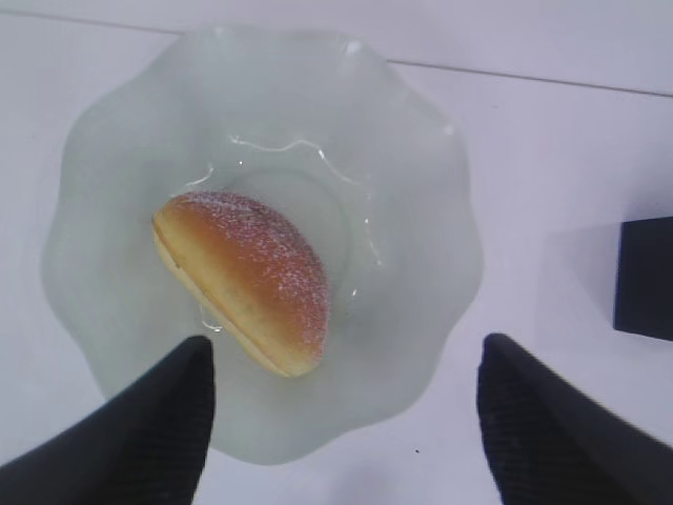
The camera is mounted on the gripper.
[INFO] grip width for the bread: 5.8 cm
[INFO] the bread major axis length: 10.2 cm
[INFO] far object the bread vs the wavy pale plate: The wavy pale plate
